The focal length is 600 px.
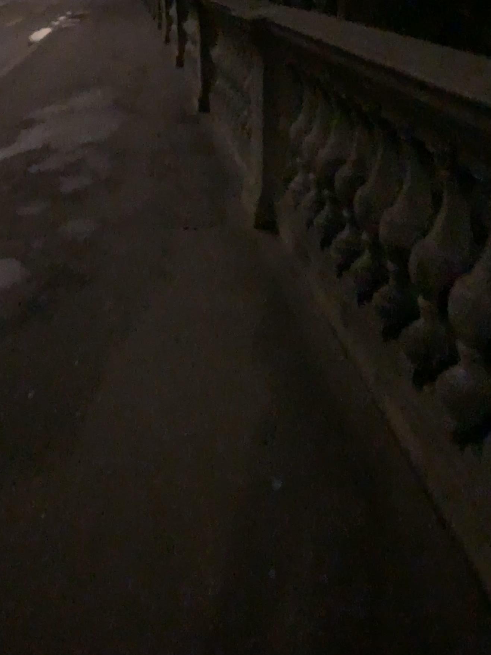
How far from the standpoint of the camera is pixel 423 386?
5.70 feet

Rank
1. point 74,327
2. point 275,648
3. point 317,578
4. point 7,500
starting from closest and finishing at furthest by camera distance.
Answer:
point 275,648 < point 317,578 < point 7,500 < point 74,327

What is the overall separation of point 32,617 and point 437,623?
93 cm

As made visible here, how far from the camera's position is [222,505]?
5.48 feet

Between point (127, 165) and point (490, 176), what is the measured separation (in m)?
3.65

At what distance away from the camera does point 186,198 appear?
3.95 metres

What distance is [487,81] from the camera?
1320 millimetres

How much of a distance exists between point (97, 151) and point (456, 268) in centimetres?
398

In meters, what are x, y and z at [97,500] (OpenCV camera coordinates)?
(-0.42, 0.49, 1.70)

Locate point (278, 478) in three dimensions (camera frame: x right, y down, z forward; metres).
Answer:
(0.10, 0.44, 1.76)

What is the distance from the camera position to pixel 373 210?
2.19 m

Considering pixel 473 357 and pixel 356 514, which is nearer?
pixel 473 357

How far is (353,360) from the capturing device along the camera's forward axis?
7.31 ft

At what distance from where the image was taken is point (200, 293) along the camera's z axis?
9.10 feet

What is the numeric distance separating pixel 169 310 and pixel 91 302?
38cm

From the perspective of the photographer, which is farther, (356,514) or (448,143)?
(356,514)

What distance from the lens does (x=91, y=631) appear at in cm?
136

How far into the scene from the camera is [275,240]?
330 centimetres

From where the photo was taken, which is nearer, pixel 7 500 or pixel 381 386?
pixel 7 500

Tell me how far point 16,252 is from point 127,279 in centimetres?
78

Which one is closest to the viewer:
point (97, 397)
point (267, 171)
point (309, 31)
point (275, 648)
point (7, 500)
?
point (275, 648)

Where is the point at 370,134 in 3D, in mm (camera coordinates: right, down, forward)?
(455, -702, 2177)

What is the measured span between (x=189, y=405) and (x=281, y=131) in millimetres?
1758
